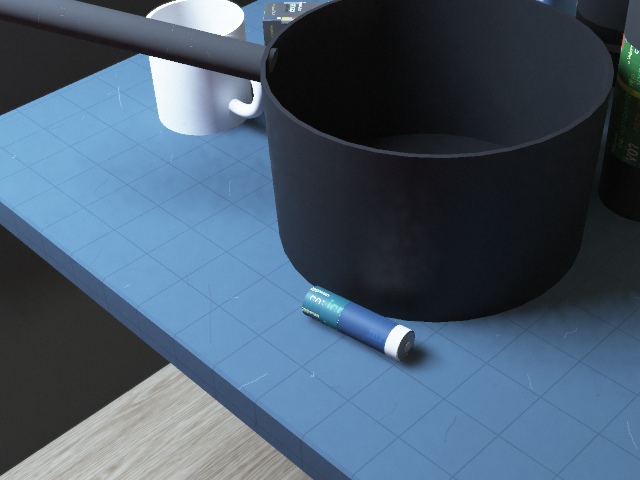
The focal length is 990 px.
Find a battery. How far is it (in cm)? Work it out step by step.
Location: (358, 323)
Opposite edges: (305, 296), (411, 348)
Size in pixels = √((411 − 305)² + (348 − 296)²) = 118 px
Physical size ≈ 6.8 cm
Distance = focal length × physical size ÷ size in pixels = 990 × 6.8 ÷ 118 = 57.1 cm
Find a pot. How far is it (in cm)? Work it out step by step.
Location: (411, 102)
Opposite edges: (307, 12), (307, 279)
Size in pixels = 279 − 12 = 267 px
Physical size ≈ 16.9 cm
Distance = focal length × physical size ÷ size in pixels = 990 × 16.9 ÷ 267 = 62.7 cm
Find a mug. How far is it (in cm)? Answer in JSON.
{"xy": [200, 89], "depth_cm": 70.5}
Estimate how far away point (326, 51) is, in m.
0.65
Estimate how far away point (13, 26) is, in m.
1.02
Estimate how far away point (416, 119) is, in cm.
70.4
